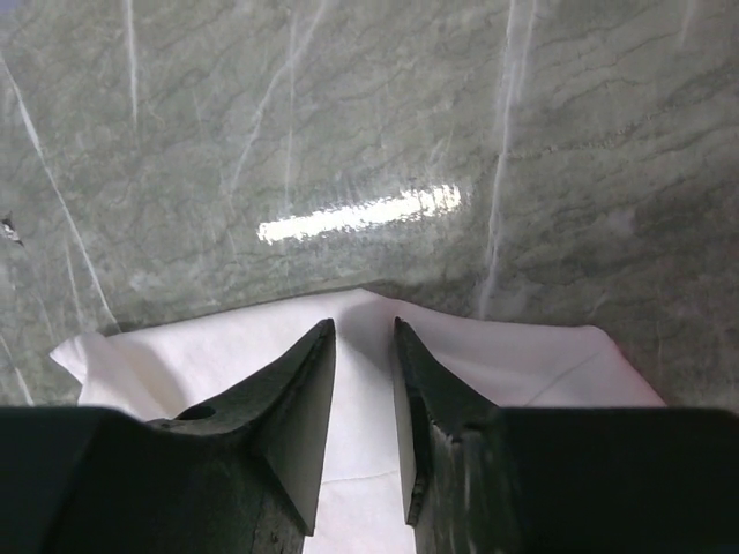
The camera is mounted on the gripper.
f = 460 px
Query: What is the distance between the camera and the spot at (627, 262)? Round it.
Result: ~0.13 m.
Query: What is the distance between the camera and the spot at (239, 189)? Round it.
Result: ~0.17 m.
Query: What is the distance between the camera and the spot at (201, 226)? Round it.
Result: ~0.19 m.
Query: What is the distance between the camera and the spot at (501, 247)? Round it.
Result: ~0.14 m.
